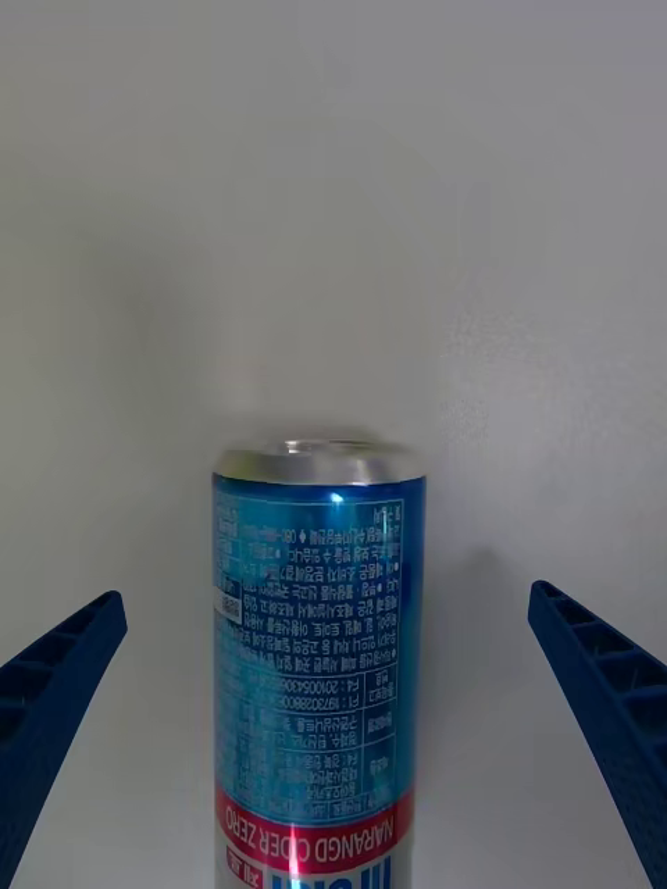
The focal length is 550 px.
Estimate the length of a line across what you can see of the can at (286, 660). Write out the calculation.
True size: about 4.8 cm
Edge pixels: (214, 660), (418, 660)
Size in pixels = 418 - 214 = 204 px
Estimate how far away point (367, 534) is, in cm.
11.4
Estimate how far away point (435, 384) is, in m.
0.156
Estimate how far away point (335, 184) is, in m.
0.155
